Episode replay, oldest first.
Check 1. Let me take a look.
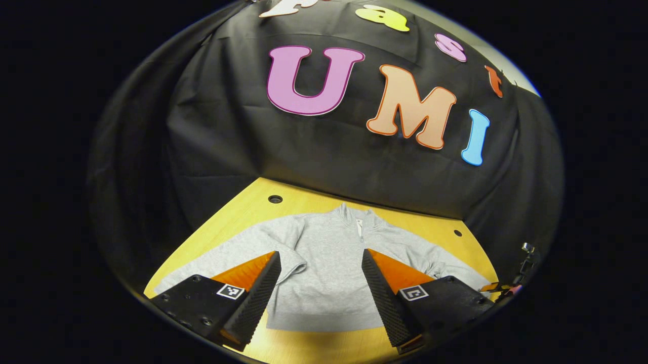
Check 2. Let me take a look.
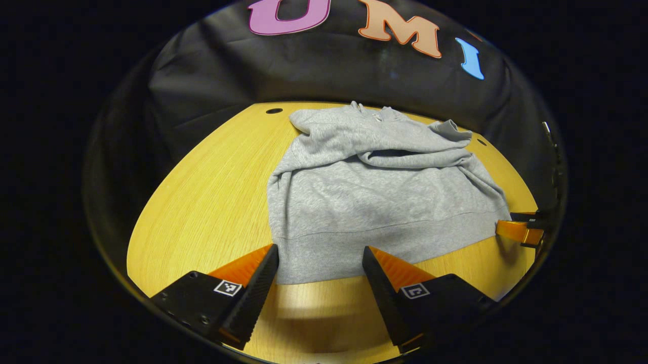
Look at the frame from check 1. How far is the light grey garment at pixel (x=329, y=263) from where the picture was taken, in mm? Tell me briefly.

Its depth is about 353 mm.

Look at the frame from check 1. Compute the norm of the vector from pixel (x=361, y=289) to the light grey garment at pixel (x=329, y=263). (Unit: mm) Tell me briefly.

110 mm

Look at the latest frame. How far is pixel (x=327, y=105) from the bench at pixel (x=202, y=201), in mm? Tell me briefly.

It comes to 453 mm.

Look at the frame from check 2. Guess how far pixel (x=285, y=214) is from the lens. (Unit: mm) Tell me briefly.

Close to 175 mm.

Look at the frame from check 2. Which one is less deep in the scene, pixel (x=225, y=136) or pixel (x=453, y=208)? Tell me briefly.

That would be pixel (x=453, y=208).

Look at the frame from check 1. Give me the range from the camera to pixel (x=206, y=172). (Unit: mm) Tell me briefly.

Roughly 543 mm.

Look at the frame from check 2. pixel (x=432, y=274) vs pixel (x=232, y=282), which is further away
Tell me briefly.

It's pixel (x=432, y=274).

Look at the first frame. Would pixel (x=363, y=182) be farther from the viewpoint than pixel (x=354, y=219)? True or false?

True

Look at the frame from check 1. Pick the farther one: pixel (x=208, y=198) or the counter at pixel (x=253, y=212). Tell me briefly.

Pixel (x=208, y=198), it's more distant.

